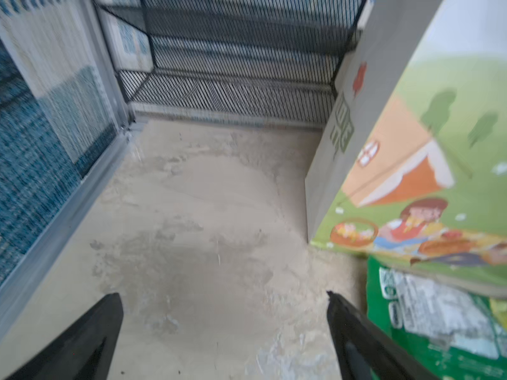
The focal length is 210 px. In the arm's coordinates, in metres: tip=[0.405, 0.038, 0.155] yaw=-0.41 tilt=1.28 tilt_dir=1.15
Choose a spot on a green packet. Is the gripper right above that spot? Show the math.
Green packet: at (438, 319)
Spot straight below the gripper: (215, 363)
Offset right in the image ≈ 0.195 m
Offset up in the image ≈ 0.024 m
Image right, in the arm's axes = (cos(yaw), sin(yaw)) = (cos(-0.41), sin(-0.41)) = (0.917, -0.399)
Image up, in the arm's axes = (-sin(yaw), cos(yaw)) = (0.399, 0.917)
Move = offset right × image right + offset up × image up = 0.195 × (0.917, -0.399) + 0.024 × (0.399, 0.917) = (0.188, -0.056) m
Target = tip + move = (0.405, 0.038) + (0.188, -0.056) = (0.593, -0.018) m
Length of the move = √(0.188² + (-0.056)²) = 0.196 m
Lined up (within 0.02 m)? 0.196 ≥ 0.02, so no
